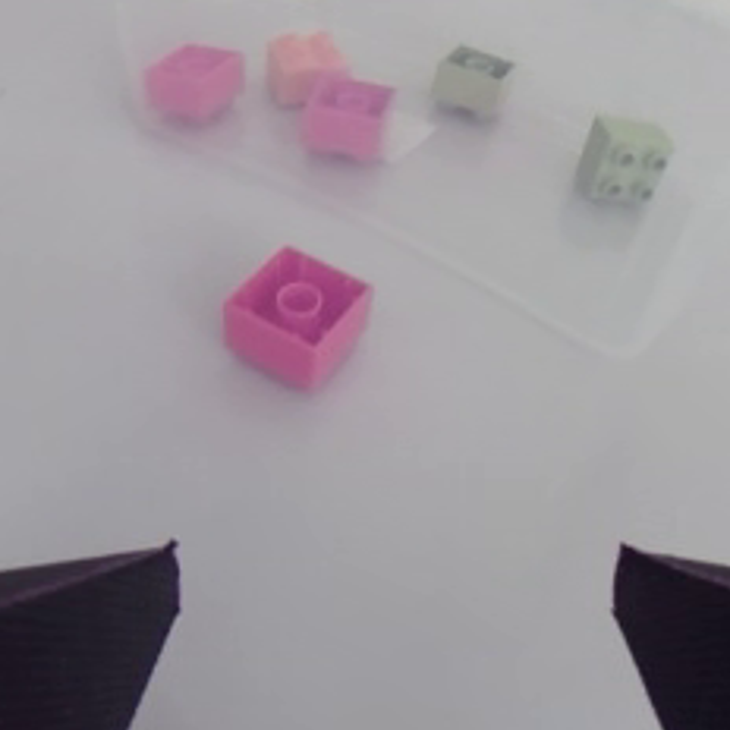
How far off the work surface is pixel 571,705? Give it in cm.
approximately 0.0cm
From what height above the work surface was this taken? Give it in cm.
approximately 16.8cm
